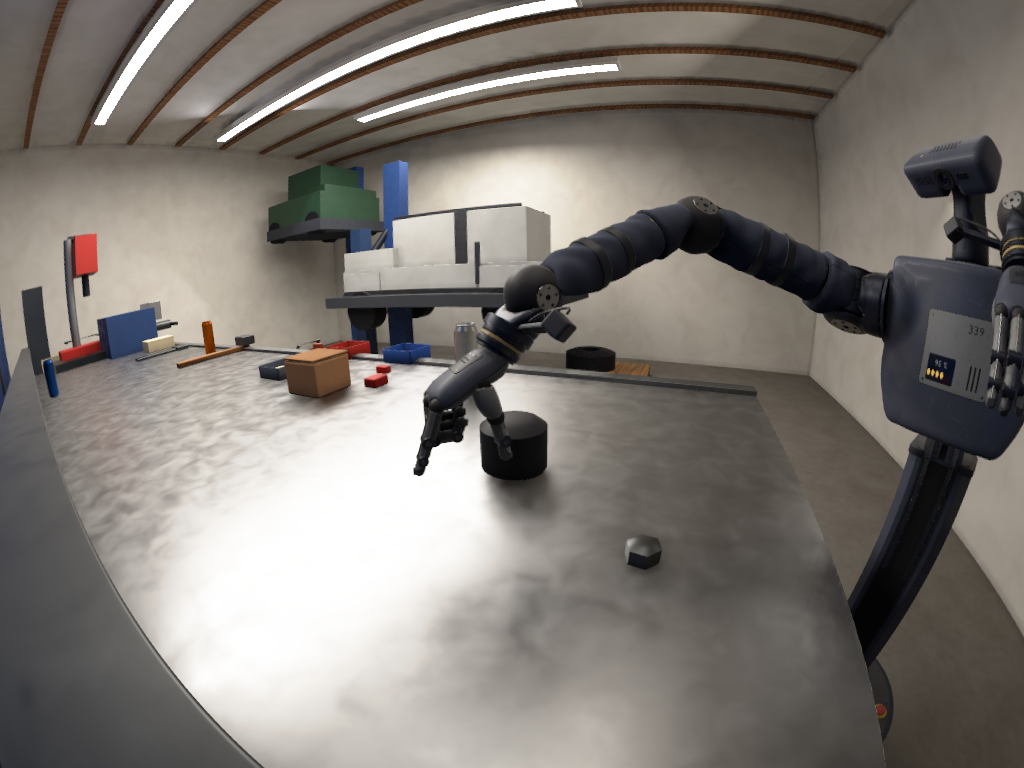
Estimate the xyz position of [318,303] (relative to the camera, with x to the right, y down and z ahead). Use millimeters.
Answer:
(-3475, -1446, 6713)

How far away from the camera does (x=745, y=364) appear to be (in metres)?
4.75

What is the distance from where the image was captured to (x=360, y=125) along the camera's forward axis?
15.361ft

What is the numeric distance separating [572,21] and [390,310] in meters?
3.69

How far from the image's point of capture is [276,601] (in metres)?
0.35

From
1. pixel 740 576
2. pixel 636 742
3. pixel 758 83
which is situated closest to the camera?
pixel 636 742

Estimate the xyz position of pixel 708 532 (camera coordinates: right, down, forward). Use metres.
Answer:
(0.253, 0.191, 0.463)

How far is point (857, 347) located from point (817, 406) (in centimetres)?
73.1

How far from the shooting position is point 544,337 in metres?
5.76

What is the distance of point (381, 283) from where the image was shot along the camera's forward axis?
4.18 metres

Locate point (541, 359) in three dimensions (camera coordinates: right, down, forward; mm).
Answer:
(387, -321, 5362)

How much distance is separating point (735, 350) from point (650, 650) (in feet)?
17.37

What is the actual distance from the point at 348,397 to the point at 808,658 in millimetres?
1086

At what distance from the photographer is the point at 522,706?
0.838 ft

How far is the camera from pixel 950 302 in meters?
0.34

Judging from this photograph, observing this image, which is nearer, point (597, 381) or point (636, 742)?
point (636, 742)

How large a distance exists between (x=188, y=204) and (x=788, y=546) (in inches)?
259.43

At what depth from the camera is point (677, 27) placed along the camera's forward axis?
2321 millimetres

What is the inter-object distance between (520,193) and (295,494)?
218.15 inches

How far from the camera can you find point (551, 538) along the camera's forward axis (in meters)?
0.48

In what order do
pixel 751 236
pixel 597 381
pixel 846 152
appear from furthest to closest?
pixel 846 152, pixel 597 381, pixel 751 236

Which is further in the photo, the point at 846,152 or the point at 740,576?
the point at 846,152

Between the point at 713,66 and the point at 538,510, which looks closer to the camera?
the point at 538,510
